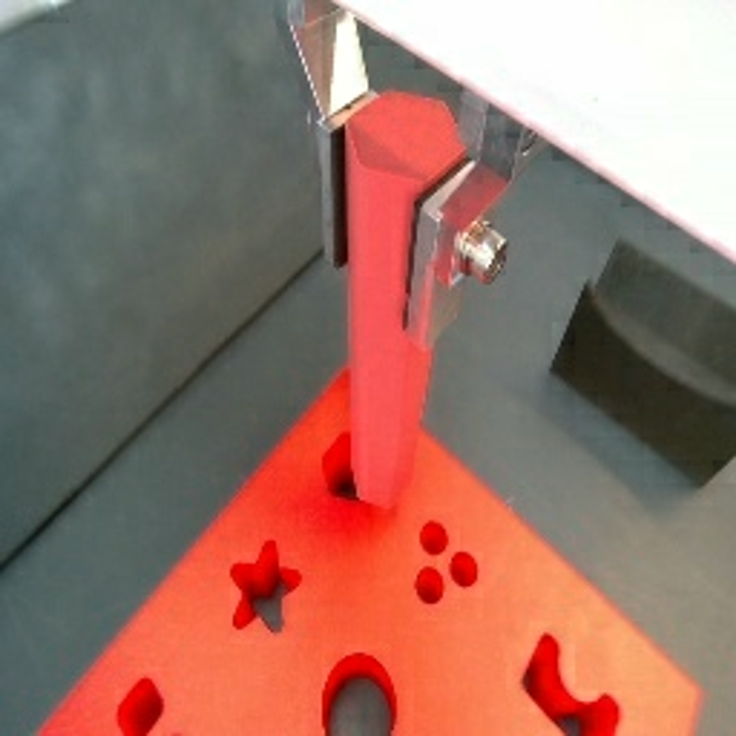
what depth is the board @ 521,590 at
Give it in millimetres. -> 237
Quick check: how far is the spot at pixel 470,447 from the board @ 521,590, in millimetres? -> 106
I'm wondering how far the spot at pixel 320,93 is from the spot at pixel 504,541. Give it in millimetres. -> 201
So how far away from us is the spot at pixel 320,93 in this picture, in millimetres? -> 127
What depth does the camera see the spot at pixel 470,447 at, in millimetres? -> 333
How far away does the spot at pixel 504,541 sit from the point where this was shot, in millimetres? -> 249
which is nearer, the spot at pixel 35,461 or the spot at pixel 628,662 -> spot at pixel 628,662
